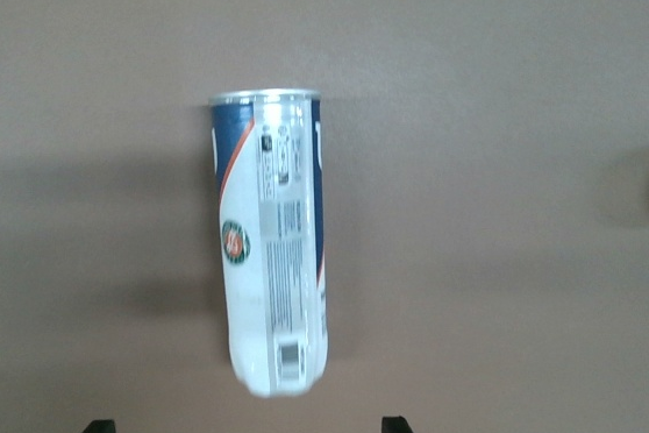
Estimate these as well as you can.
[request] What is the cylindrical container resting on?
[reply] The container is resting on a plain brownish surface.
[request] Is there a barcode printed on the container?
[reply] Yes, there is a barcode printed on the container.
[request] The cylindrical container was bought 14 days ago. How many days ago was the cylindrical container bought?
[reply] The cylindrical container was bought 14 days ago.
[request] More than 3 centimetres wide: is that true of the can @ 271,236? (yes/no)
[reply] yes
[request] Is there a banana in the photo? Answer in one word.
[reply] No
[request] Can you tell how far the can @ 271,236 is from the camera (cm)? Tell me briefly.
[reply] It's about 29.6 centimetres away.
